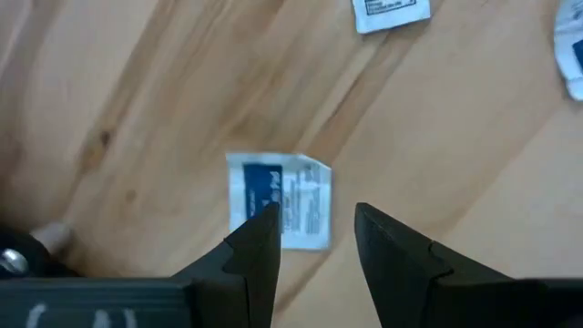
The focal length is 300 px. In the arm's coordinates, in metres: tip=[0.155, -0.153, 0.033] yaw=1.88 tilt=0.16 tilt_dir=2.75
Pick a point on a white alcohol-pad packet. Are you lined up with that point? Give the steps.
White alcohol-pad packet: pixel (286, 179)
Where the gripper would land: (304, 184)
Gap right in the image ≈ -0.009 m
Gap up in the image ≈ 0.003 m
Image right, in the arm's axes = (cos(yaw), sin(yaw)) = (cos(1.88), sin(1.88)) = (-0.304, 0.953)
Image up, in the arm's axes = (-sin(yaw), cos(yaw)) = (-0.953, -0.304)
Move = gap right * image right + gap up * image up = -0.009 * (-0.304, 0.953) + 0.003 * (-0.953, -0.304) = (0.000, -0.009) m
New position = tip + move = (0.155, -0.153) + (0.000, -0.009) = (0.155, -0.162) m
Length of the move = sqrt(0.000^2 + (-0.009)^2) = 0.009 m
Lined up (within 0.02 m)? 0.009 < 0.02, so yes
